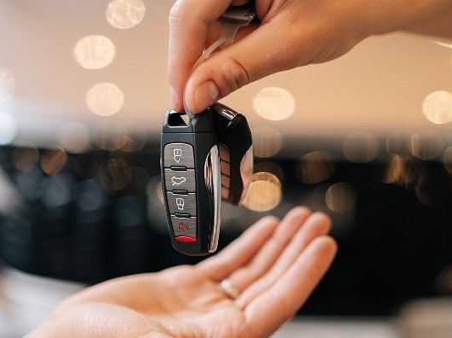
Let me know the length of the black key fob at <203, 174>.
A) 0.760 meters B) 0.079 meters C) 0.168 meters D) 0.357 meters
B
